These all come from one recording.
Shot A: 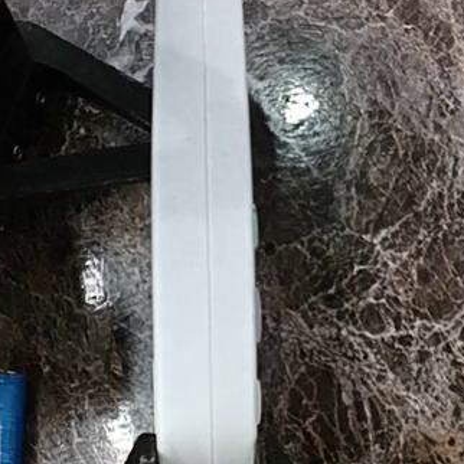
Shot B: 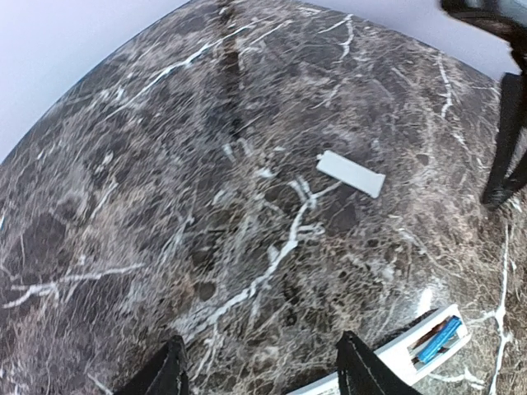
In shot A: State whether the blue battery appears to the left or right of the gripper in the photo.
left
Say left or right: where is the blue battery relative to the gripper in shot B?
right
